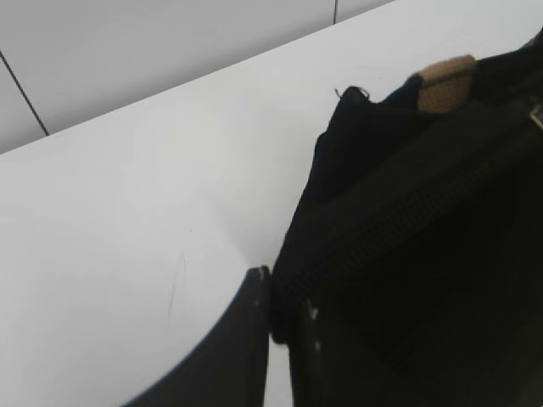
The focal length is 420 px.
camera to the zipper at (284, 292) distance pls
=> 3.9 in
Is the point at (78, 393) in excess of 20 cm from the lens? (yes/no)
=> yes
